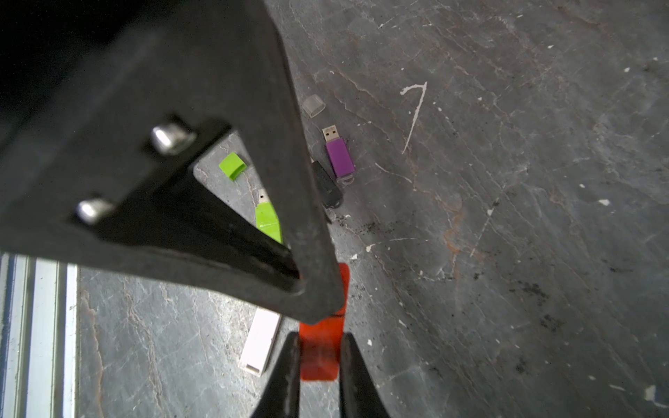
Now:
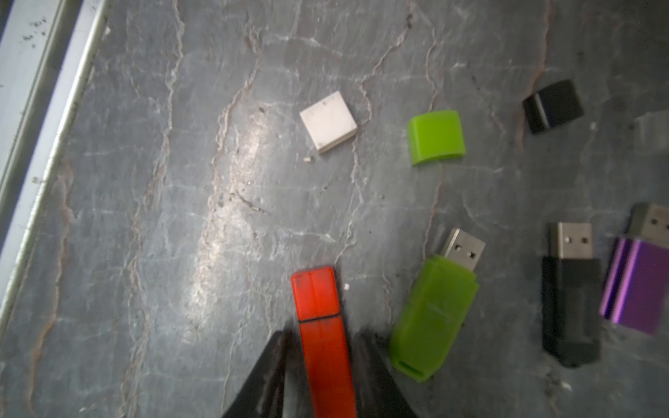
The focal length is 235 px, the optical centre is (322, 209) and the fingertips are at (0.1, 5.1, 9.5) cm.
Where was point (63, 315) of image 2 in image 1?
[106, 364]
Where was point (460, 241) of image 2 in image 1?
[262, 193]
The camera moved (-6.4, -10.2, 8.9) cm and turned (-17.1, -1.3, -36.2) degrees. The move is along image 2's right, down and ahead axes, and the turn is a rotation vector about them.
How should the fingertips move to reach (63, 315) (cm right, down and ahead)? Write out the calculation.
Same point in image 1: (106, 364)
Lens distortion: small
Without the rotation = (106, 364) rotated by (17.1, 1.3, 36.2) degrees = (101, 144)
Shift in y = 144 - 315 = -171 px
Pixels from centre = 144 - 209 = -65 px
Depth = (focal length × move down - pixels from centre × move ahead) / shift = (235 × (-10.2) - (-65) × 8.9) / (-171) = (-2397 - (-578.5)) / (-171) = -1818.5 / (-171) = 10.6 cm
Right of the camera ≈ -11.7 cm
Down from the camera ≈ 4.5 cm
Offset = (right, down, depth) - fingertips = (-11.7, 4.5, 10.6) - (0.1, 5.1, 9.5) = (-11.8, -0.6, 1.1) cm
Between the fingers? no
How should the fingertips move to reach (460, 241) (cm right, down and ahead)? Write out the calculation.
Same point in image 1: (262, 193)
Lens distortion: small
Without the rotation = (262, 193) rotated by (17.1, 1.3, 36.2) degrees = (308, 89)
Shift in x = 308 - 460 = -152 px
Pixels from centre = 308 - 322 = -14 px
Depth = (focal length × move right - pixels from centre × move ahead) / shift = (235 × (-6.4) - (-14) × 8.9) / (-152) = (-1504 - (-124.6)) / (-152) = -1379.4 / (-152) = 9.1 cm
Right of the camera = (x - centre x) × depth / focal length = (460 - 322) × 9.1 / 235 = 5.3 cm
Down from the camera = (y - centre y) × depth / focal length = (241 - 209) × 9.1 / 235 = 1.2 cm
Offset = (right, down, depth) - fingertips = (5.3, 1.2, 9.1) - (0.1, 5.1, 9.5) = (5.2, -3.9, -0.4) cm
Between the fingers? no
